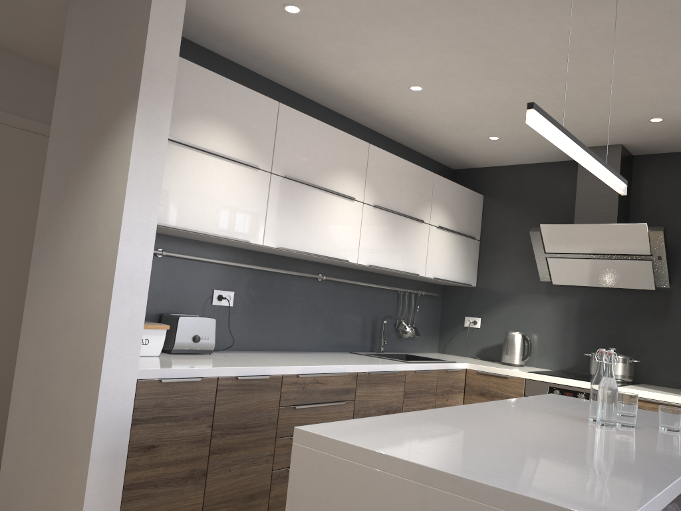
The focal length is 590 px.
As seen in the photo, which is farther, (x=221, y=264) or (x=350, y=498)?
(x=221, y=264)

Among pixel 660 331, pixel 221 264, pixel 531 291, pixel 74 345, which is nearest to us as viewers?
pixel 74 345

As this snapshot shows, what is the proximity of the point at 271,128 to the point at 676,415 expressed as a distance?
2287mm

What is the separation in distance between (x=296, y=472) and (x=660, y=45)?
2.48 metres

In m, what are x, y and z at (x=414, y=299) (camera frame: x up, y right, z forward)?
(-0.36, 0.62, 4.89)

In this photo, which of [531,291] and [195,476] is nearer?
[195,476]

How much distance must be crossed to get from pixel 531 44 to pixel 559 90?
60 centimetres

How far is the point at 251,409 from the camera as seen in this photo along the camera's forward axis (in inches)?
109

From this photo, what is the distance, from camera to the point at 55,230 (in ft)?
8.49

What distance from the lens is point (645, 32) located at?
8.50 feet

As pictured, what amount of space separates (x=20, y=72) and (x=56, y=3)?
953mm

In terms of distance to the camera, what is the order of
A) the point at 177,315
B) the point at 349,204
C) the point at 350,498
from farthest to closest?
the point at 349,204 > the point at 177,315 > the point at 350,498

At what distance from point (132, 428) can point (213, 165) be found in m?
1.28

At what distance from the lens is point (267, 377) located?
2.81 metres

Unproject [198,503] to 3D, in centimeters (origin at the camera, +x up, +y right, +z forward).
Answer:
(-107, -61, 254)

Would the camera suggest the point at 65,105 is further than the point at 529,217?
No

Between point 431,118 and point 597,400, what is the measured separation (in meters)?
2.41

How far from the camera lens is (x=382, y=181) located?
156 inches

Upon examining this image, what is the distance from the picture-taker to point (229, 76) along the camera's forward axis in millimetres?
3365

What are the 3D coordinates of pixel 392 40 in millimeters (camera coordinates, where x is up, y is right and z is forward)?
(1062, 258, 2911)

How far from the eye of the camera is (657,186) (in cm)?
423

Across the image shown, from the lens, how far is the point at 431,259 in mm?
4481

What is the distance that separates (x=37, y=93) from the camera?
3.71m
